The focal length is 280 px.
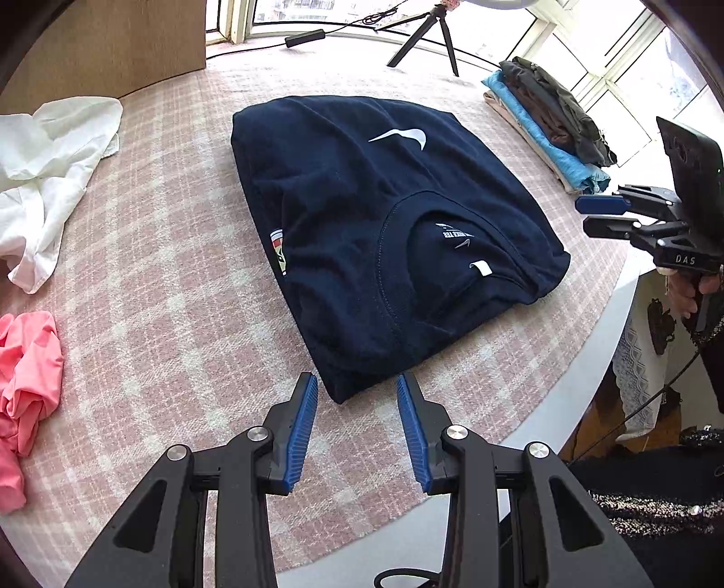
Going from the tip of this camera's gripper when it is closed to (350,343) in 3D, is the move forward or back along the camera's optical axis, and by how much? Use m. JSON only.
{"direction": "forward", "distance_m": 0.033}

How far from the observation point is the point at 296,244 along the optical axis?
0.175 m

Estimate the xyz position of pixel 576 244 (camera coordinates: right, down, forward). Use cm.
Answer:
(35.0, -9.9, 33.5)

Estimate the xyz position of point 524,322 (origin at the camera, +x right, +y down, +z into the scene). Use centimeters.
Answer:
(16.5, 1.6, 24.1)

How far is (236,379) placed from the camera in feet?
0.522

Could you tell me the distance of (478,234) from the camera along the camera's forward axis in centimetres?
22.5

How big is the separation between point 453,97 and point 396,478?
568 mm

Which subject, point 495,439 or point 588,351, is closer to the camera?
point 495,439

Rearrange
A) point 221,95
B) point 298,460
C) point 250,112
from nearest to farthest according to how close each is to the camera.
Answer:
1. point 298,460
2. point 250,112
3. point 221,95

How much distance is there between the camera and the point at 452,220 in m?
0.220

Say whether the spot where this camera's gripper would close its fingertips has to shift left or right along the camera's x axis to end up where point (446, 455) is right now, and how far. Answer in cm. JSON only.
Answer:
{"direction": "right", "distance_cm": 2.6}

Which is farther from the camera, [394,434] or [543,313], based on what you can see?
[543,313]

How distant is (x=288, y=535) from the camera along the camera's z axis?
0.132 m

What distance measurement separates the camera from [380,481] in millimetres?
160

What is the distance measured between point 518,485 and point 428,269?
157mm

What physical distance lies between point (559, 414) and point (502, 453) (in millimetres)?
237

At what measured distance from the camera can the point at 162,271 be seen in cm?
16.5

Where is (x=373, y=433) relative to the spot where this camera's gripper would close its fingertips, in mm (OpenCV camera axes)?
(10, 50, 40)

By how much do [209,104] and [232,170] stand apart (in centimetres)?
13.8

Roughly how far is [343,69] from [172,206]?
1.147 feet

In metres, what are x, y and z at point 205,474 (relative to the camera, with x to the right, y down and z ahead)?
(-0.045, 0.049, 0.062)

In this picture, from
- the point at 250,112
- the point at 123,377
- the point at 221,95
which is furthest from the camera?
the point at 221,95

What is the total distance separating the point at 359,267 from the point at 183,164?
0.195 metres

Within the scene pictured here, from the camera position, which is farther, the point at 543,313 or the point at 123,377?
the point at 543,313

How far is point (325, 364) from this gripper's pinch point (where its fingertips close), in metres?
0.039

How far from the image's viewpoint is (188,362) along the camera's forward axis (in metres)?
0.153

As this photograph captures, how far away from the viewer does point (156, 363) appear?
0.478ft
